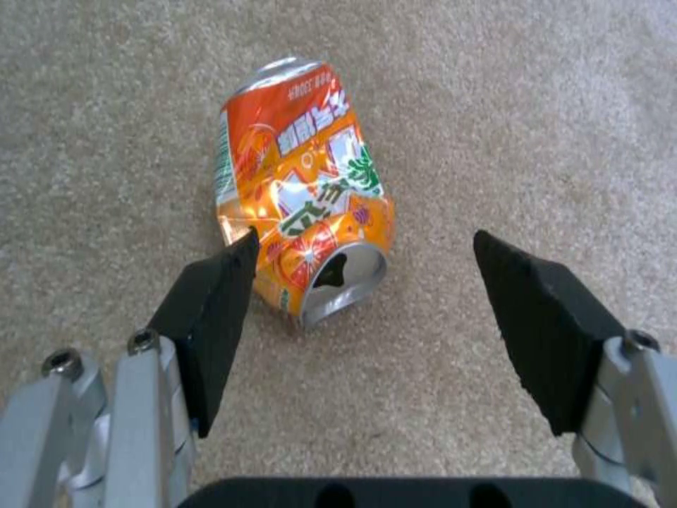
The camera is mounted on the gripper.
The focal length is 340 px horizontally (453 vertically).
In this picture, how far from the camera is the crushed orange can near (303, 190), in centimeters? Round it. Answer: 18 centimeters.
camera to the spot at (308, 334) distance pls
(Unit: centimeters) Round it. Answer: 20 centimeters.
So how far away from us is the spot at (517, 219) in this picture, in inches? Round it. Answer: 10 inches.
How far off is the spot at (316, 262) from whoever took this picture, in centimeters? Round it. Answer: 16 centimeters.
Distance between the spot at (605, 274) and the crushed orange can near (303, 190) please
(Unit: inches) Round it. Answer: 9 inches.
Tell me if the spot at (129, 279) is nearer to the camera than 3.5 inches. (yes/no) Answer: No.
